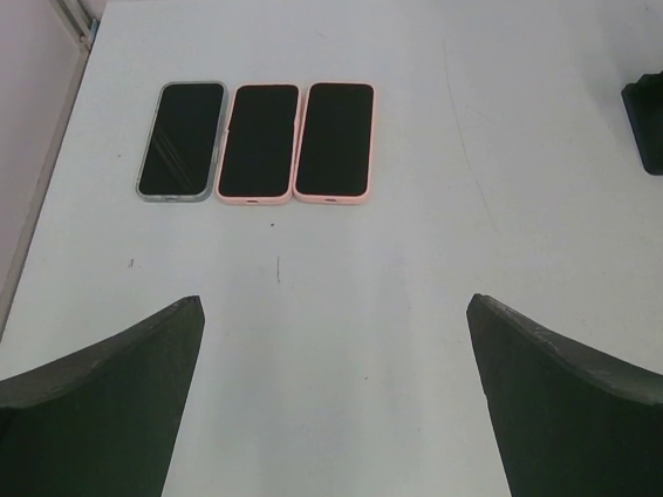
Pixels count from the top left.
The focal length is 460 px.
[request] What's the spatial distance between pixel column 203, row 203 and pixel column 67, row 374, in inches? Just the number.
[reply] 14.9
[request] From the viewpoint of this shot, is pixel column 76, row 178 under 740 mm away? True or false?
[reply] true
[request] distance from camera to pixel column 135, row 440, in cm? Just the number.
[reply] 10.6
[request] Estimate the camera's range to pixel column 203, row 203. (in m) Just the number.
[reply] 0.453
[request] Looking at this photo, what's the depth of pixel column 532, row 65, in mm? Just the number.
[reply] 514
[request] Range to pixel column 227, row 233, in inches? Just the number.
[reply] 17.2
